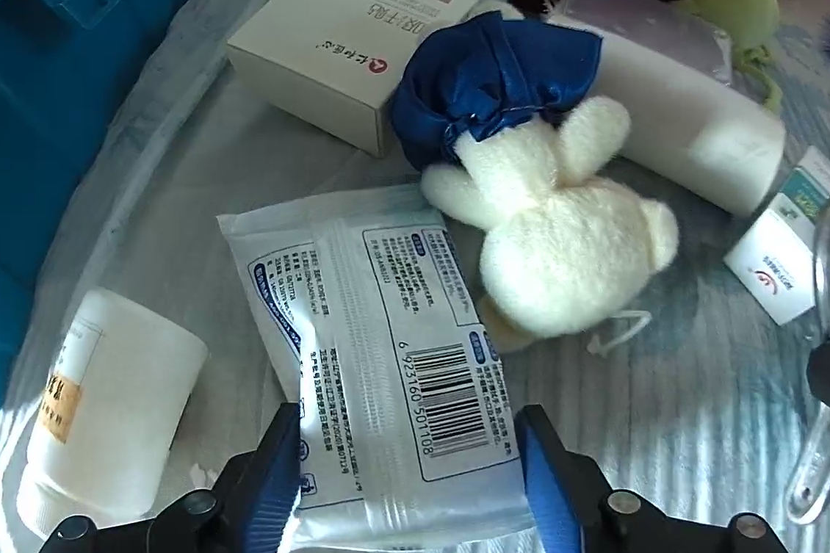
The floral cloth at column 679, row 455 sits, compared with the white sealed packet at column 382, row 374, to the right in the photo.
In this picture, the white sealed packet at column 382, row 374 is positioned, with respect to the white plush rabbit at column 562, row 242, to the left.
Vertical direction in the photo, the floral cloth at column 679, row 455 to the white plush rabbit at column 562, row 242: up.
